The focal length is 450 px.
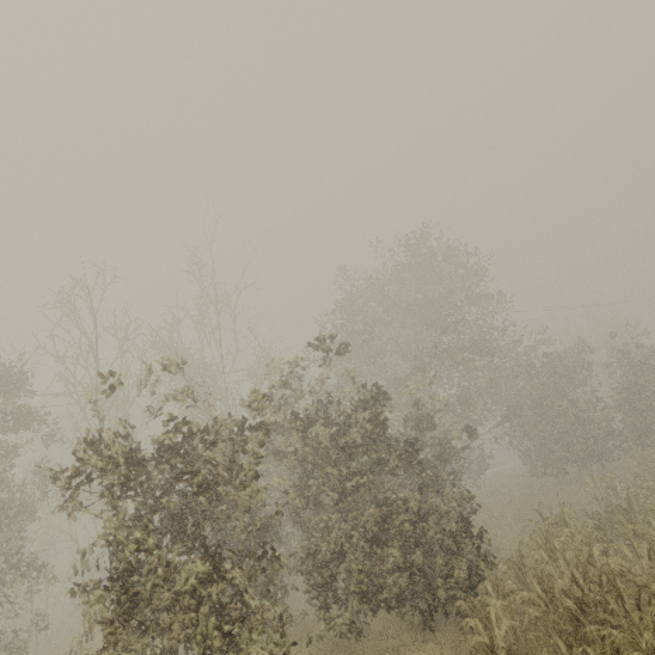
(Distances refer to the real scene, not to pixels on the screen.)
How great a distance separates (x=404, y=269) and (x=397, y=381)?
5365 millimetres

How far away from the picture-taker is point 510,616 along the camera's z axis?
7.37m

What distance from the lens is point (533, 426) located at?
23.5 m

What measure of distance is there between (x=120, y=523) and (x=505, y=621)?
18.2ft

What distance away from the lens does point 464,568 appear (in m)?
8.89

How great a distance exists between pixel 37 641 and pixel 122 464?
63.1 ft

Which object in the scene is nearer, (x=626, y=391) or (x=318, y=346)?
(x=318, y=346)

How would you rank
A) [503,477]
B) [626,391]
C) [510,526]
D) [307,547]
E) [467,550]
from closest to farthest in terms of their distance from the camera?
1. [467,550]
2. [307,547]
3. [510,526]
4. [626,391]
5. [503,477]

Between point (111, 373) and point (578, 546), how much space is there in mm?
9047

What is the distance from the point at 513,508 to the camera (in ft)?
63.7

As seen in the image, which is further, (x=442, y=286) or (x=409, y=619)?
(x=442, y=286)

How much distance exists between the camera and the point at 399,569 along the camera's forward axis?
9.00 meters

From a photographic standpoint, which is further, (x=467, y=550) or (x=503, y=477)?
(x=503, y=477)

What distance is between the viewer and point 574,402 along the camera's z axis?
2230cm

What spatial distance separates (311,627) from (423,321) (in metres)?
16.0

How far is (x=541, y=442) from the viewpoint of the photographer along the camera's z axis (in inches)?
934

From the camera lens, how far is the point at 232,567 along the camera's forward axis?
629cm

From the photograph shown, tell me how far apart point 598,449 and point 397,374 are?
9.46 meters

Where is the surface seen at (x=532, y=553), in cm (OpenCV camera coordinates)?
(383, 432, 885)

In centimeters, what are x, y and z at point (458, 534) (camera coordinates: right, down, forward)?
(268, 436, 957)

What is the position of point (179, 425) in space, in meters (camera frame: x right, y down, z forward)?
(-2.04, 1.35, 5.91)

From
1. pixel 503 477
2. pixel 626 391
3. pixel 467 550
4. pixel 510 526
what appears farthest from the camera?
pixel 503 477

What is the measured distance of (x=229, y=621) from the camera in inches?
251
